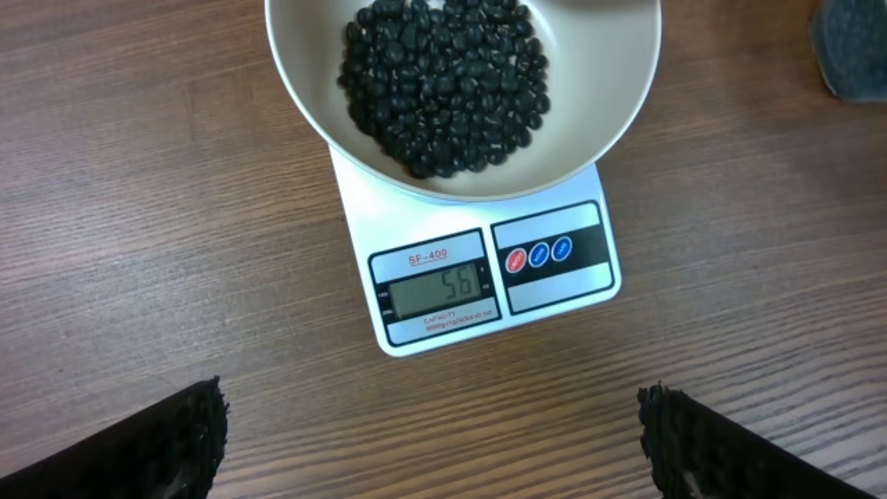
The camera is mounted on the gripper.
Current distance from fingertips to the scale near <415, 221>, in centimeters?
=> My estimate: 17.1 centimeters.
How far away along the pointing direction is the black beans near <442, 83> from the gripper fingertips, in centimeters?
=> About 18.4 centimeters, forward only.
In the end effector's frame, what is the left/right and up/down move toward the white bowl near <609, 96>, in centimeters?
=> It's 7.8 centimeters to the right and 4.5 centimeters up.
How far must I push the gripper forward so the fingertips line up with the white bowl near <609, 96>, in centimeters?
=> Looks like 15.1 centimeters.
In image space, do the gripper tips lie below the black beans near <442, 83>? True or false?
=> True.
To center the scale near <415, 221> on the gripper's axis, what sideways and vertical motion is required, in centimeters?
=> The in-plane displacement from the gripper axis to the scale near <415, 221> amounts to 1.7 centimeters to the left and 2.6 centimeters down.
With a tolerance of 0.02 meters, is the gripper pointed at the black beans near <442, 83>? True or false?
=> false
